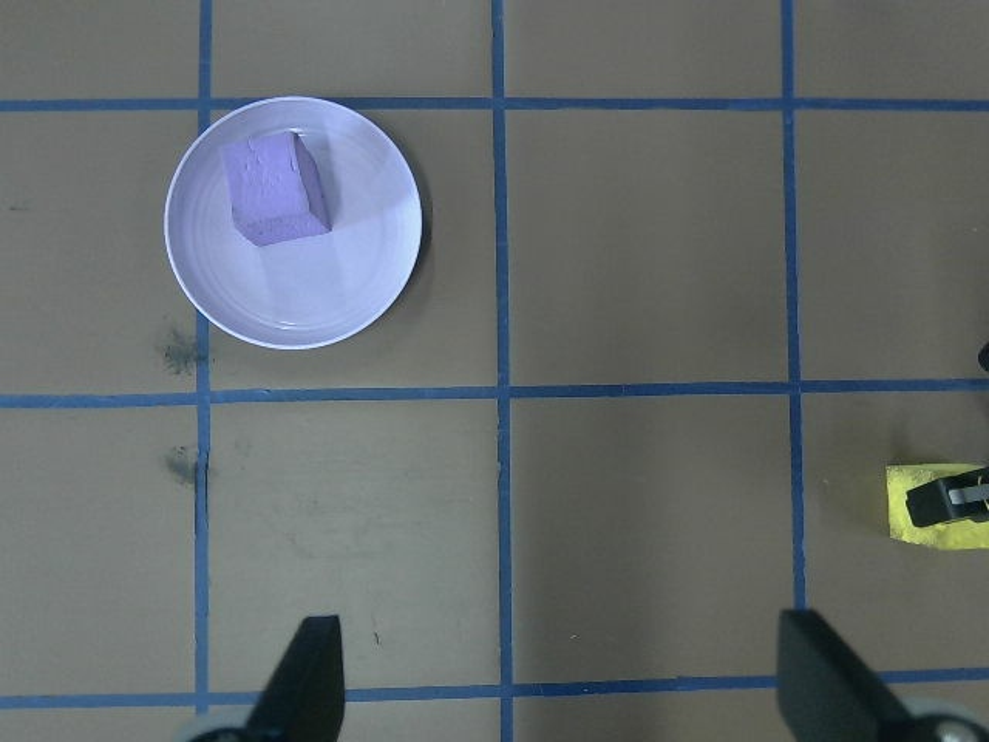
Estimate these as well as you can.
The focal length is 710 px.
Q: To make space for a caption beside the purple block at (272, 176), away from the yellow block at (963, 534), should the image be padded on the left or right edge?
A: Left.
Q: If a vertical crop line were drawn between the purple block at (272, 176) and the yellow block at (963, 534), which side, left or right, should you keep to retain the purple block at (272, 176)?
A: Left.
